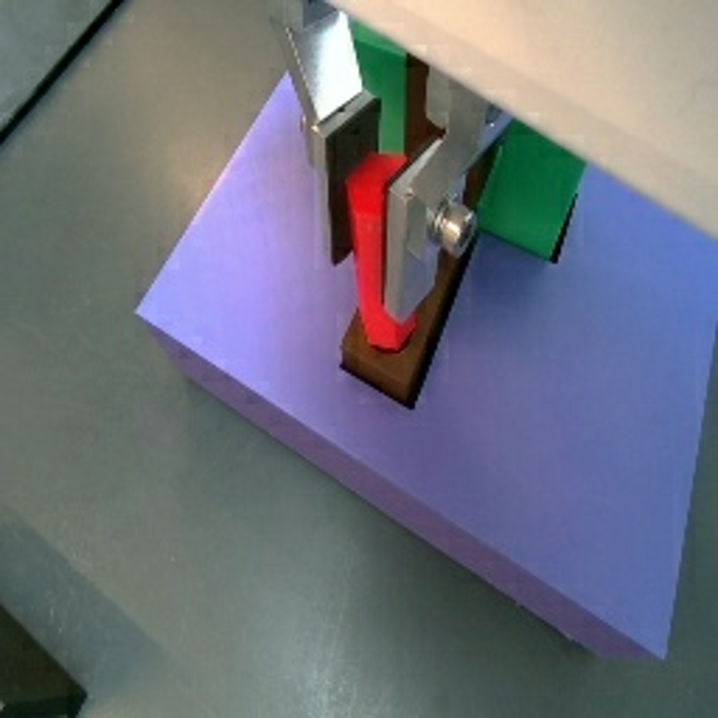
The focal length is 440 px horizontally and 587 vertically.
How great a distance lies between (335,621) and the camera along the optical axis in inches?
7.88

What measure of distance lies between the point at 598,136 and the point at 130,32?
0.423 metres

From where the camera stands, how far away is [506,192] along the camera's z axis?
18.0 centimetres

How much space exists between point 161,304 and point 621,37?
0.193 meters

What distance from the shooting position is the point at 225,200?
8.78 inches

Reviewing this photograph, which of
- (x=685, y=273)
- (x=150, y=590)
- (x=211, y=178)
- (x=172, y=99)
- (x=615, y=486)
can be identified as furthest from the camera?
(x=172, y=99)

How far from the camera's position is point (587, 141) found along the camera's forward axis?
6.4cm

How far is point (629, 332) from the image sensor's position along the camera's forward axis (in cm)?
17.7

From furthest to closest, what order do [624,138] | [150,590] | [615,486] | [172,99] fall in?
[172,99] → [150,590] → [615,486] → [624,138]

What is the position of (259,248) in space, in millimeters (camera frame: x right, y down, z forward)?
(-44, -40, 210)

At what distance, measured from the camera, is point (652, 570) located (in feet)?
0.481

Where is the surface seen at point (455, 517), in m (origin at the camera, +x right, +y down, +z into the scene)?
(0.038, 0.043, 0.159)

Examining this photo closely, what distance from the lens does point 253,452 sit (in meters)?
0.232

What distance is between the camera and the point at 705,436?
8.38 inches

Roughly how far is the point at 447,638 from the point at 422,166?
0.154 metres

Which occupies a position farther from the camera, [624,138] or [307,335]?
[307,335]

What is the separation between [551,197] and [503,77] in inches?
4.59

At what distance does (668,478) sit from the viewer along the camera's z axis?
15.6 centimetres

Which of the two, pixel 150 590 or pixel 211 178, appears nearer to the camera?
pixel 150 590

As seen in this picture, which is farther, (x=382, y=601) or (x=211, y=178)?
(x=211, y=178)

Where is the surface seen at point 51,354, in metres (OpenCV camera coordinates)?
(-0.183, -0.002, 0.265)

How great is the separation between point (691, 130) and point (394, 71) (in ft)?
0.447

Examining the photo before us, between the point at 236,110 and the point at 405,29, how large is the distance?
0.282 meters
